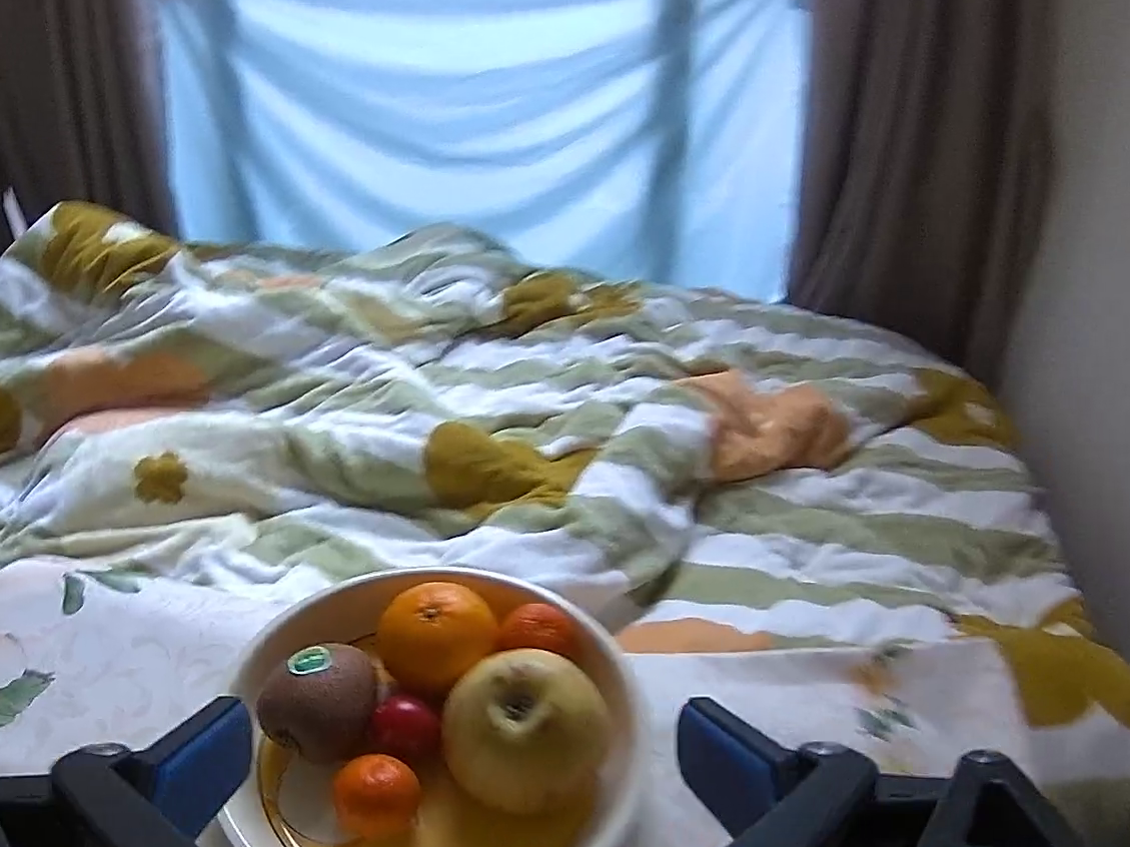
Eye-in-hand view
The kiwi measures 5 centimeters across.
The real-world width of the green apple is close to 7 centimeters.
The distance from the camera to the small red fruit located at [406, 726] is 32 centimeters.
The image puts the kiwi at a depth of 32 centimeters.
